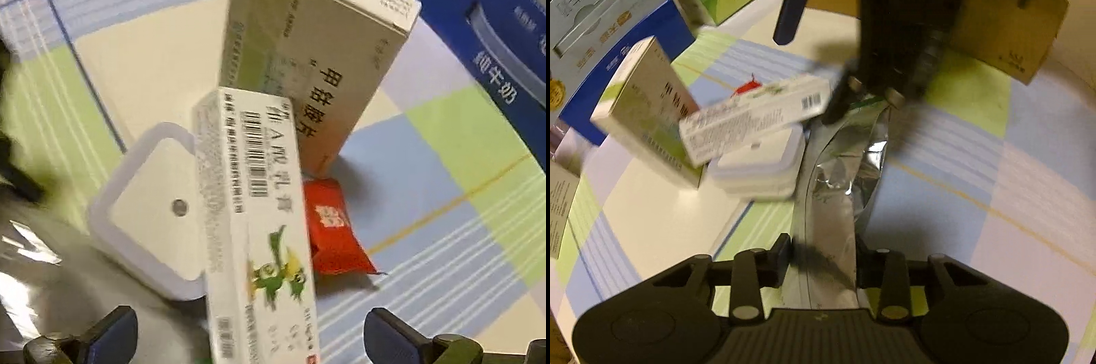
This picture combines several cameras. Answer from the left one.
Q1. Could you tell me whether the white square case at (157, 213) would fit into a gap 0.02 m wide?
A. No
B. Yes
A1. A. No

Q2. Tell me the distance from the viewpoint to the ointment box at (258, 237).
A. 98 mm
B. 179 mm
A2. B. 179 mm

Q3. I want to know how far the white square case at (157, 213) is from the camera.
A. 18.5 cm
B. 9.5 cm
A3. A. 18.5 cm

